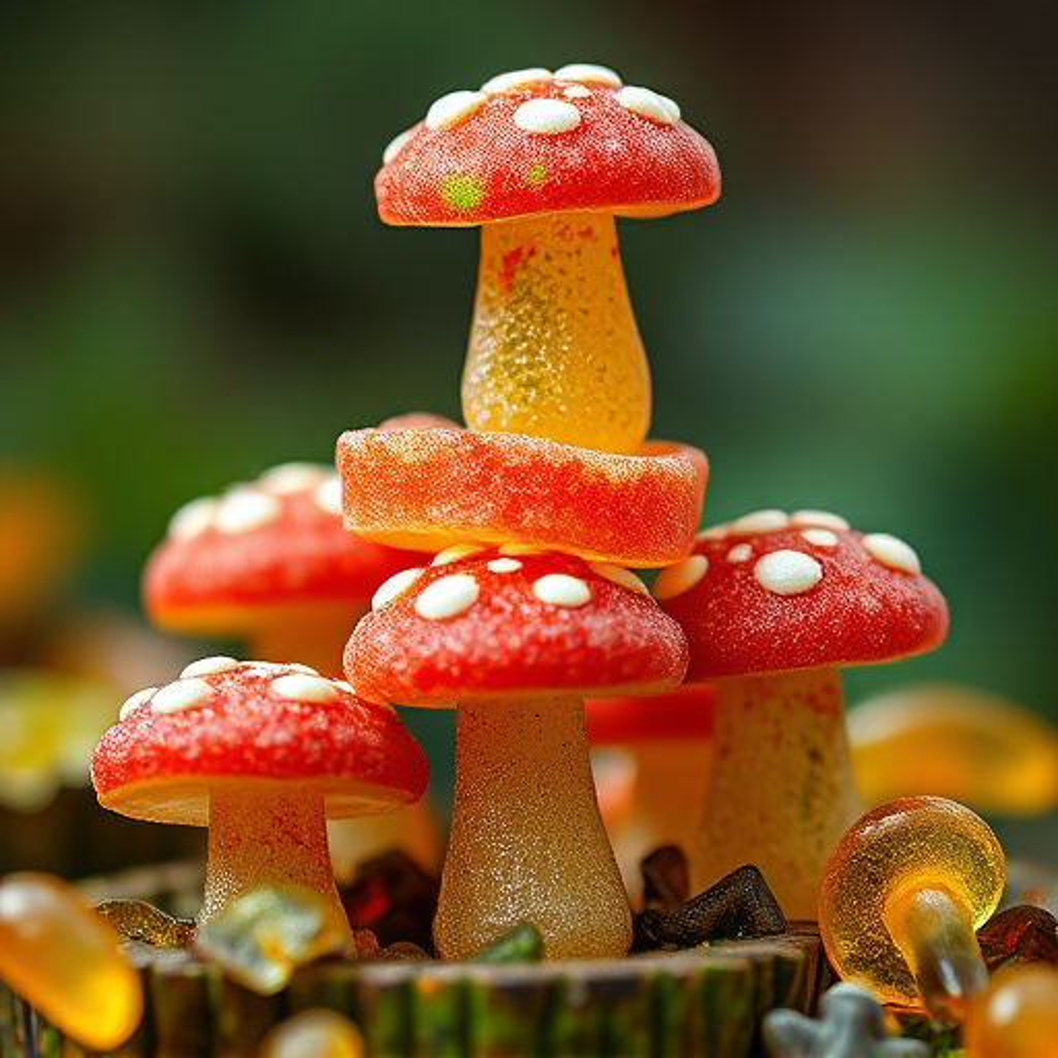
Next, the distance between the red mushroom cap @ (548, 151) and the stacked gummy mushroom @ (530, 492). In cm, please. Just about 2.9 cm.
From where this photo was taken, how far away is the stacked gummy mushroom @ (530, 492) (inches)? Roughly 7.8 in from the viewpoint.
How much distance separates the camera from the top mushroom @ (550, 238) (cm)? 21.3 cm, roughly.
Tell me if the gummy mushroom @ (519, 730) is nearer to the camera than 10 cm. no
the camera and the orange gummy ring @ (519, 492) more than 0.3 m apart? no
